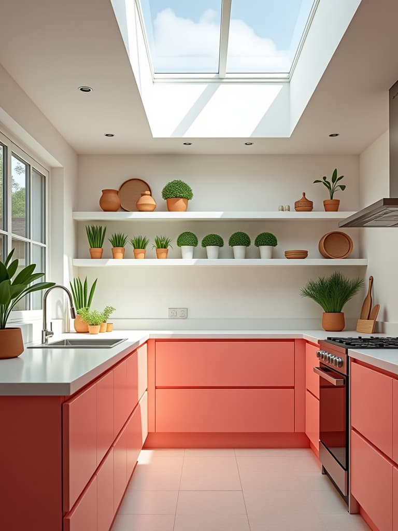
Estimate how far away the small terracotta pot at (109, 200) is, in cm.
412.5
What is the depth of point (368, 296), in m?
3.90
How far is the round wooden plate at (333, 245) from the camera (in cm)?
419.5
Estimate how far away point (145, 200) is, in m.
4.08
